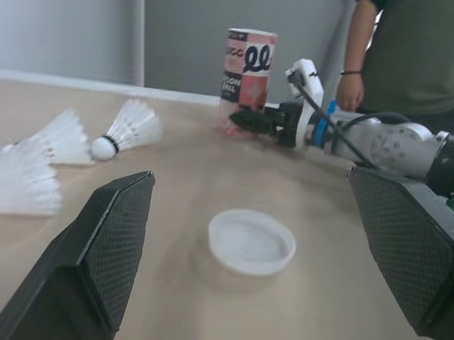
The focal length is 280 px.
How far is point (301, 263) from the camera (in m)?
0.213
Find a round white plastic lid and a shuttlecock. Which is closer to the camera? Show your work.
Round white plastic lid: at (250, 242), depth ≈ 22.2 cm
Shuttlecock: at (136, 127), depth ≈ 32.2 cm
Compare the depths: 22.2 < 32.2
Answer: round white plastic lid
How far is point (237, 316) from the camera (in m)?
0.165
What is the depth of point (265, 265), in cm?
20.1
